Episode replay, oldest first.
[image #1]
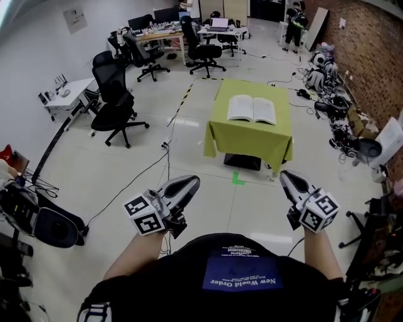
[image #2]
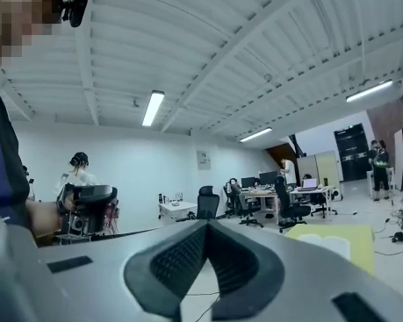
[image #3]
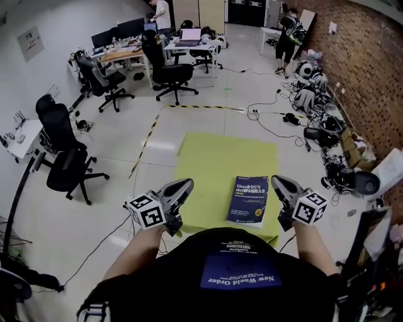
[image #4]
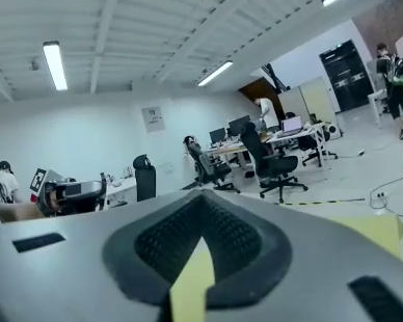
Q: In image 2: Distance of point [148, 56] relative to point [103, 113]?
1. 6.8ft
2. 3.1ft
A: 1.
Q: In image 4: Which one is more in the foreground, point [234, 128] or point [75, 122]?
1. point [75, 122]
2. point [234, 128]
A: 1.
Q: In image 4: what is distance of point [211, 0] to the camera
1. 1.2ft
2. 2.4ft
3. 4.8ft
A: 3.
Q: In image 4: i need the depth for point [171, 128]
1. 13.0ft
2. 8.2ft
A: 1.
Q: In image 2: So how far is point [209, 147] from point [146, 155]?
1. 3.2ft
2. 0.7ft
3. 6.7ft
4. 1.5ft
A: 3.
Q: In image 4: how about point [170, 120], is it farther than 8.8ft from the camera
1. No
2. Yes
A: 2.
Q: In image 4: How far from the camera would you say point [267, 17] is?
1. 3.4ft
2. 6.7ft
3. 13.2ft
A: 2.
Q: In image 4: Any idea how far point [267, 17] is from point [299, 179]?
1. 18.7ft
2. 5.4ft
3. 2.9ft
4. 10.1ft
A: 4.
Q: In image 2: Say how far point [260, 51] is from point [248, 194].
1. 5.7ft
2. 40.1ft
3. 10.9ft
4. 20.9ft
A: 3.
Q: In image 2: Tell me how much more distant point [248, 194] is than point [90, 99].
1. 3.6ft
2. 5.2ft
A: 2.
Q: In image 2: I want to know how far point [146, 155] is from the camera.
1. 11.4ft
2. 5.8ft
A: 1.
